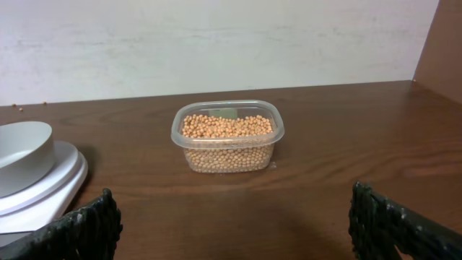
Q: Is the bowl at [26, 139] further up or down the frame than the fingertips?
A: up
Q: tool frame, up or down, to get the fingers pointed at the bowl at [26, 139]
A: down
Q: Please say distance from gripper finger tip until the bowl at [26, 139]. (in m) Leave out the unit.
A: 0.381
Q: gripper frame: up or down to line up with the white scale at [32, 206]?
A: down
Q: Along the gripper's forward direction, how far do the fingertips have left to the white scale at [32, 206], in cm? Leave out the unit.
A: 14.2
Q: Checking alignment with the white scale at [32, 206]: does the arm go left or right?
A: left
